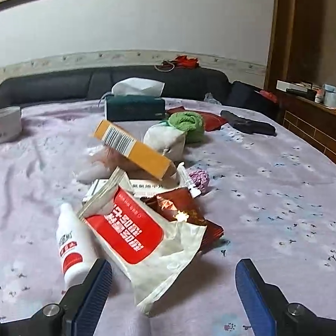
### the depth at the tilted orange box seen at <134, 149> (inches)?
10.3in.

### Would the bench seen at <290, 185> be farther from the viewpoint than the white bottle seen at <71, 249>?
Yes.

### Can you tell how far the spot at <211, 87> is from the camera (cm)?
157.1cm.

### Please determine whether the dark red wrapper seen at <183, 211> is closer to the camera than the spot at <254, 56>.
Yes.

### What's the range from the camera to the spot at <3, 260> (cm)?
15.8cm.

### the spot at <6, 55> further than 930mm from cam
Yes.

